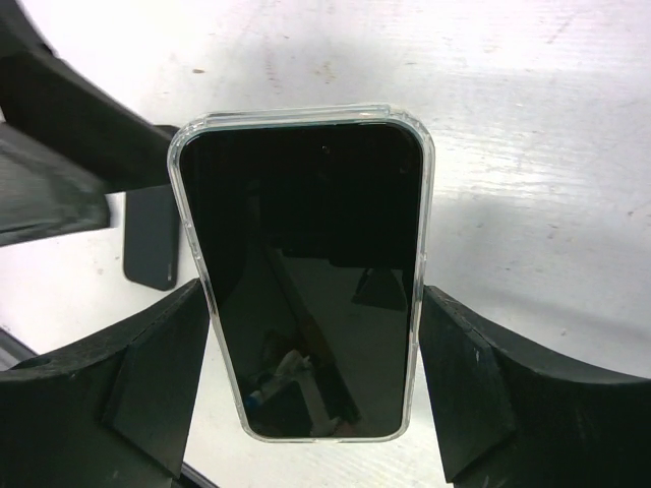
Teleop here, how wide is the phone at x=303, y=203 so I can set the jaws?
7.3 cm.
